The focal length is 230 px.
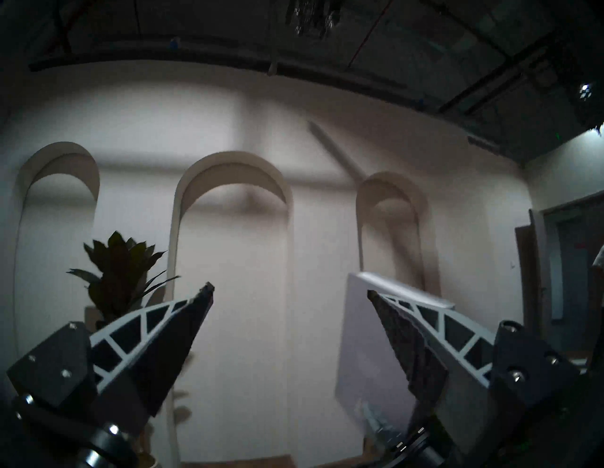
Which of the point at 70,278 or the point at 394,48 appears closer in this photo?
the point at 70,278

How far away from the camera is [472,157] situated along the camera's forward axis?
233.6 centimetres

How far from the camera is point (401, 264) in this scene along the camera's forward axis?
199.6 cm

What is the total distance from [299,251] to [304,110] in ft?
3.801

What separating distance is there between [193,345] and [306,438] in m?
0.972

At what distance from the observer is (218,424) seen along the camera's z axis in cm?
135.2

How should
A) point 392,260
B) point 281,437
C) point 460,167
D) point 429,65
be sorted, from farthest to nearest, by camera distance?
point 429,65 > point 460,167 > point 392,260 > point 281,437

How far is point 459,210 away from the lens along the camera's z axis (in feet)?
6.838

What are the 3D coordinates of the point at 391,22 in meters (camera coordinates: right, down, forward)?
(1.399, -3.078, 2.776)

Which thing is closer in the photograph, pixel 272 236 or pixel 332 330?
pixel 332 330

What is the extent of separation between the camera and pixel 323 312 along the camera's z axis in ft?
4.977

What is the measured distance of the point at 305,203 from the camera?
165.1cm

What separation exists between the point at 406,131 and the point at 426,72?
270.8 centimetres

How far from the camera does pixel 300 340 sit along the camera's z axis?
143.9 cm

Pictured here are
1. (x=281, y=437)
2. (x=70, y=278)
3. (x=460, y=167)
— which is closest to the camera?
(x=70, y=278)

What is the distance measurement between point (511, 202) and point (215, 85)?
3.919 meters

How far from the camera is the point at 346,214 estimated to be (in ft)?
5.662

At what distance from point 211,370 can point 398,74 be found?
4.949 meters

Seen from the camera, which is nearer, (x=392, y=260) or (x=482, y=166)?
(x=392, y=260)

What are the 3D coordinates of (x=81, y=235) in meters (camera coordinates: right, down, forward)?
(-1.466, 0.021, 1.347)

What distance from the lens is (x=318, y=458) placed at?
1.296 m

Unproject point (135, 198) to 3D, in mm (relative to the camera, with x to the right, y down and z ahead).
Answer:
(-1000, -212, 1339)

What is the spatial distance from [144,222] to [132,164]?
0.412 metres
